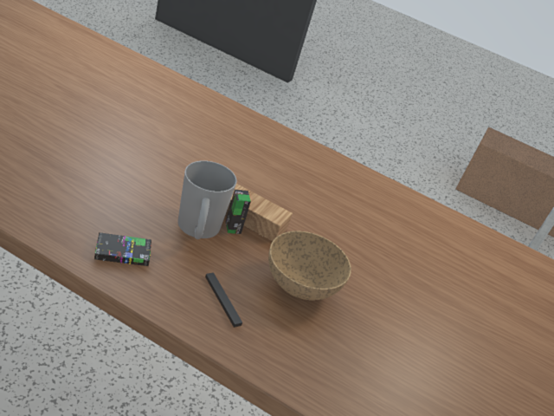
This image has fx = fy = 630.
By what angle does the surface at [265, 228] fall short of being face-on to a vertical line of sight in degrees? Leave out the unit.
90

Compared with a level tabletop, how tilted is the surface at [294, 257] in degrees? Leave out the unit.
45

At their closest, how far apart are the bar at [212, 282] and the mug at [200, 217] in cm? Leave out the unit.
4.9

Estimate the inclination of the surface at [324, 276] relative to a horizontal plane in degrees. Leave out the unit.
41

